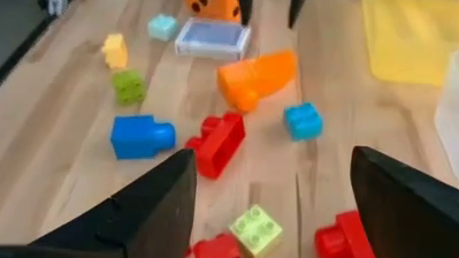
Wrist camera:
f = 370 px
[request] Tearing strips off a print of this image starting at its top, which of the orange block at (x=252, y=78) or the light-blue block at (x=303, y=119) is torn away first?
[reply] the orange block
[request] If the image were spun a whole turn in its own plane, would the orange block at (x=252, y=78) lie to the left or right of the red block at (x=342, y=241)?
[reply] left
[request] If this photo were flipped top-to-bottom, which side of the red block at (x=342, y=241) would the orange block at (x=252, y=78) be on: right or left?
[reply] left
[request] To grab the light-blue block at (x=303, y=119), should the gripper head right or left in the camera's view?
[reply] right
